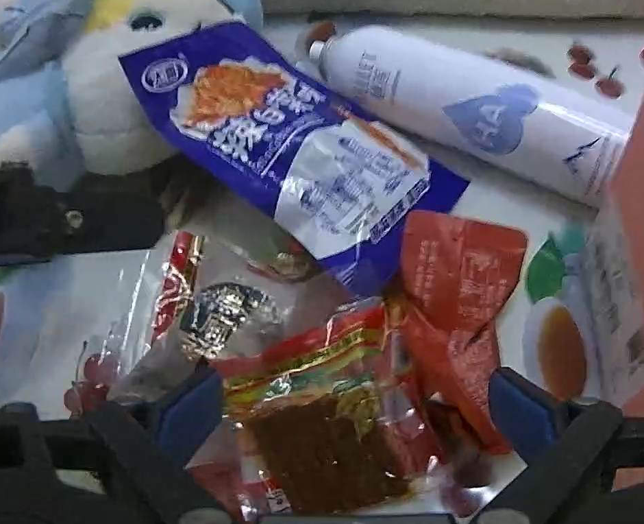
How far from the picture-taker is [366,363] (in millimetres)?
206

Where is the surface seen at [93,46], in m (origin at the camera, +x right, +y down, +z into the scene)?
(-0.133, -0.122, 0.253)

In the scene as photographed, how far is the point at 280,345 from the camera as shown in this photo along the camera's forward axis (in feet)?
0.69

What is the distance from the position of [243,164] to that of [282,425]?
123mm

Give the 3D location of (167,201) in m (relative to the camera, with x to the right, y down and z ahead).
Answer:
(-0.097, -0.037, 0.306)

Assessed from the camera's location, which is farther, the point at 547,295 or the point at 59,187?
the point at 59,187

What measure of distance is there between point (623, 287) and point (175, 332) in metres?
0.19

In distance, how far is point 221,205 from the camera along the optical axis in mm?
297

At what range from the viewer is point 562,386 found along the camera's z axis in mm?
214

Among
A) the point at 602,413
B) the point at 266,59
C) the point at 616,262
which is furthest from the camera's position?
the point at 266,59

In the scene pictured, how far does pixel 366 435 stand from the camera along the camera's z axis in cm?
19.7

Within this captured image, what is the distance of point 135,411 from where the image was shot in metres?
0.09

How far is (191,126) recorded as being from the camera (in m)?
0.24

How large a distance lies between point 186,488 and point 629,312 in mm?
187

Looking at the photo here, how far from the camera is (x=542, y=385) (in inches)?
8.53

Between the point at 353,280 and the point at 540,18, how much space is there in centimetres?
29.4

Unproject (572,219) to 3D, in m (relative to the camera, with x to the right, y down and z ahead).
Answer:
(0.140, -0.024, 0.261)

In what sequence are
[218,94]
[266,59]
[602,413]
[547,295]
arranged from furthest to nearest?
[266,59] → [218,94] → [547,295] → [602,413]

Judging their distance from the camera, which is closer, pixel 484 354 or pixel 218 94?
pixel 484 354

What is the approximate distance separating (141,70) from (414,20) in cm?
23.3

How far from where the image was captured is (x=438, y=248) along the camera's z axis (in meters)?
0.23

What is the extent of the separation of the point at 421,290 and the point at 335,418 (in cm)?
7.1

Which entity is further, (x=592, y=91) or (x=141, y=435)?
(x=592, y=91)
